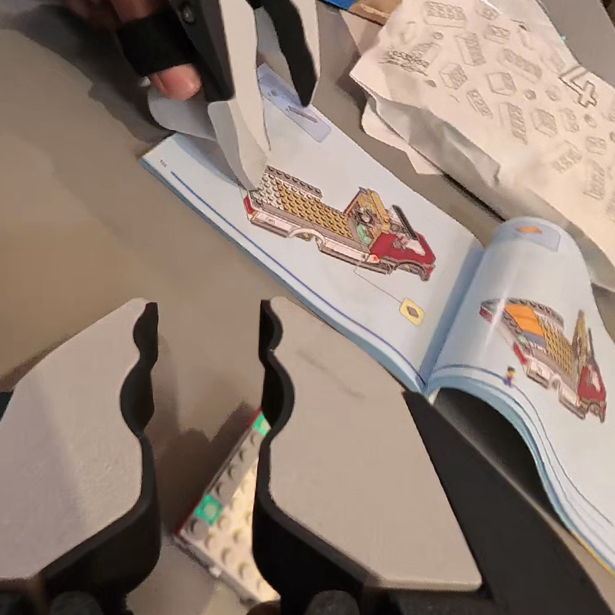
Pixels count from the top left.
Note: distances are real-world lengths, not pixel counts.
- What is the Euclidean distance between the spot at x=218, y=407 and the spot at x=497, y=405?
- Approx. 13.0 cm.
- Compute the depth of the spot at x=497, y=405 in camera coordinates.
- Approx. 25.1 cm.
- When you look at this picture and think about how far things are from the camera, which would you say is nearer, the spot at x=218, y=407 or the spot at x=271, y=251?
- The spot at x=218, y=407.
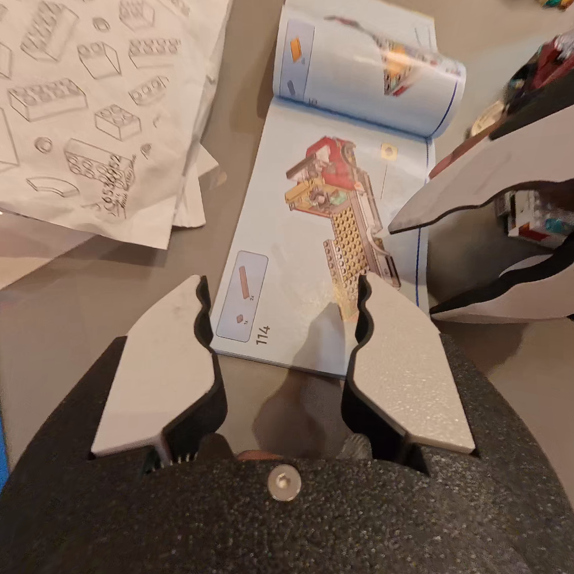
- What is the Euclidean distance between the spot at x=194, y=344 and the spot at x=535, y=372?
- Approx. 21.2 cm.
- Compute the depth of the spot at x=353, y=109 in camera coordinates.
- Approx. 19.8 cm.
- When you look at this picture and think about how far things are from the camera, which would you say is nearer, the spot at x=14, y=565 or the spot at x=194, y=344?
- The spot at x=14, y=565.
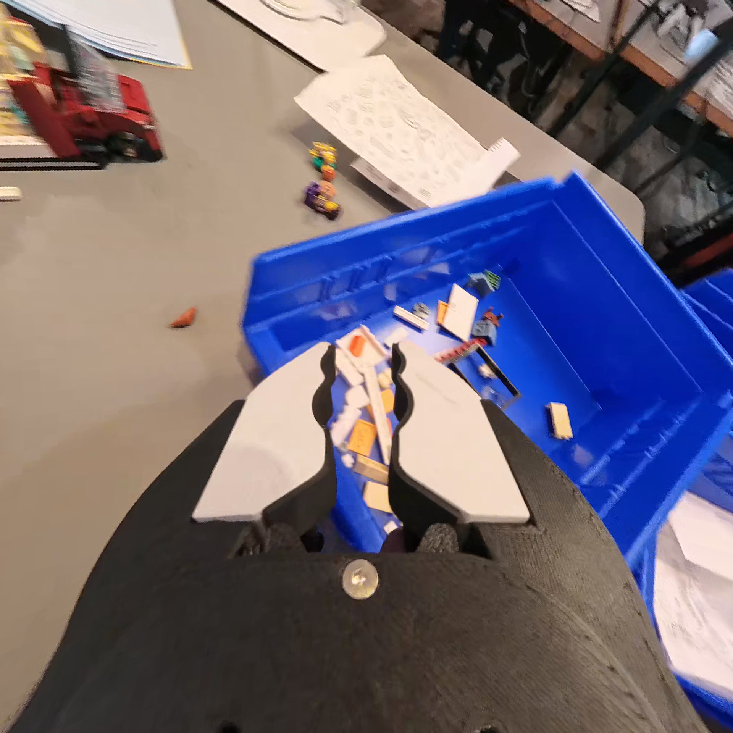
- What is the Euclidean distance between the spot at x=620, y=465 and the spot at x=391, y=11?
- Approx. 322.1 cm.
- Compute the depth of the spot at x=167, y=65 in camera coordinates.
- Approx. 30.2 cm.
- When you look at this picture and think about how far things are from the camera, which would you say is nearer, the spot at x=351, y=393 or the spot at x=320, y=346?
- The spot at x=320, y=346.
